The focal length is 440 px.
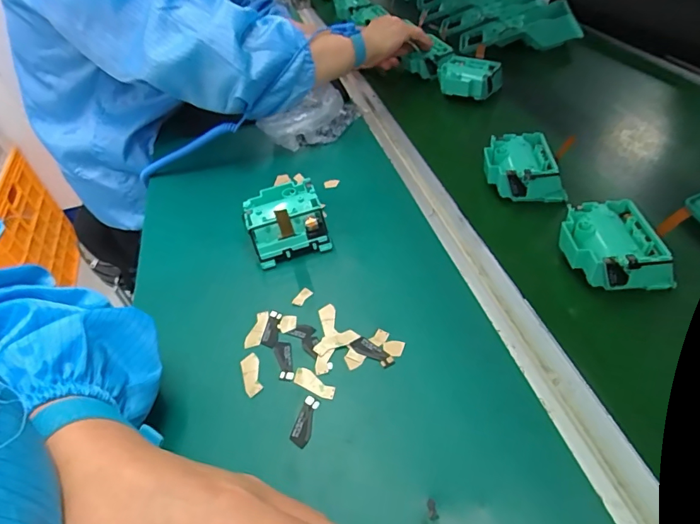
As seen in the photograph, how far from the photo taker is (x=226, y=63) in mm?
458

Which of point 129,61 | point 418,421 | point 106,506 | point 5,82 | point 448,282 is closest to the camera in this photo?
point 106,506

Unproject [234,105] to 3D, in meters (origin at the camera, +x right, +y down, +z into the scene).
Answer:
(-0.130, -0.176, 0.494)

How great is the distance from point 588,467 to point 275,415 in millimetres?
209

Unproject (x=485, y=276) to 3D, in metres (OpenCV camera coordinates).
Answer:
(0.121, 0.013, 0.391)

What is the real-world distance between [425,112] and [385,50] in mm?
113

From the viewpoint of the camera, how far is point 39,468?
7.35 inches

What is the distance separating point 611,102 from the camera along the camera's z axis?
1.980 ft

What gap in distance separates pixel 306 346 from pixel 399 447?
109 millimetres

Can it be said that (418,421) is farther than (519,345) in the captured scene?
No

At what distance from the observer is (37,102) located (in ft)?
2.031

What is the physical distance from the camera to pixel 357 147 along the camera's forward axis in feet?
1.869

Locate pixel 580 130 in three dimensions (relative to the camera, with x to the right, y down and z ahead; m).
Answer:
(0.311, -0.178, 0.594)

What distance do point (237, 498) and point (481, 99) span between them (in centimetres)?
58.4

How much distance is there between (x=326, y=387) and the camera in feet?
1.088

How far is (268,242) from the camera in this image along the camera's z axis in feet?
1.402

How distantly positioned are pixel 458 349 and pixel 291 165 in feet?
1.088

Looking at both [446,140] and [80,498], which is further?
[446,140]

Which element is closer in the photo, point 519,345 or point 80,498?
point 80,498

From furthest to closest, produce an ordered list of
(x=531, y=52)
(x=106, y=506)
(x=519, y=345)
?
(x=531, y=52) → (x=519, y=345) → (x=106, y=506)

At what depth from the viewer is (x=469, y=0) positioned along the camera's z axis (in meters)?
0.876

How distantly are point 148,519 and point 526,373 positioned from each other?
0.838 ft

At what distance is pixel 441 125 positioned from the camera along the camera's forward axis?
66.3cm
